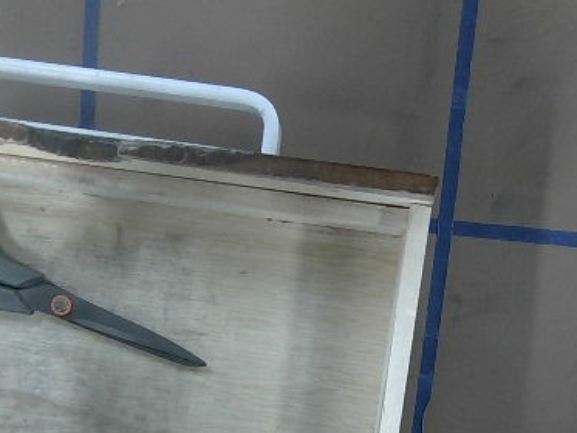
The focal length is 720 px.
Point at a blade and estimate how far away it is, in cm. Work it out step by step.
Position in the image: (48, 299)
Edge pixels: (23, 289), (191, 352)
Size in pixels = sqrt((191 - 23)**2 + (352 - 289)**2) = 179 px
Physical size ~ 9.5 cm
Distance from the camera = focal length * physical size / size in pixels = 720 * 9.5 / 179 = 38.2 cm
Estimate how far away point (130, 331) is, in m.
0.383
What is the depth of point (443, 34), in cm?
46.1
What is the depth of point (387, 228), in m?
0.352
